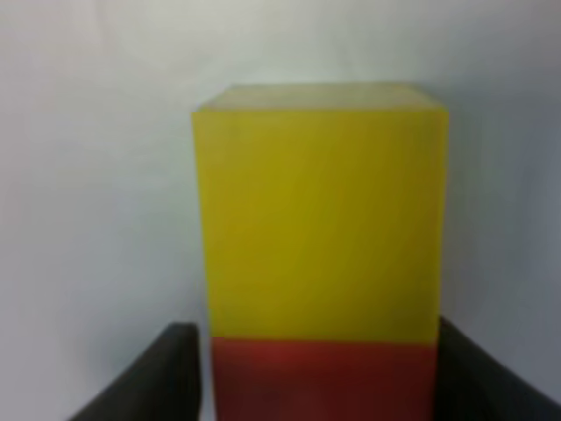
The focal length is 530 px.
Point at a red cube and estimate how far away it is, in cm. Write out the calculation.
Position in the image: (320, 380)
Endpoints: (215, 378), (434, 378)
Size in pixels = 434 - 215 = 219 px
Actual size ≈ 4.2 cm
Distance = focal length · actual size / size in pixels = 530 · 4.2 / 219 = 10.2 cm
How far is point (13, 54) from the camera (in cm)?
11.8
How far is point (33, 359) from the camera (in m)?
0.141
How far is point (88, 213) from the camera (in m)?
0.129
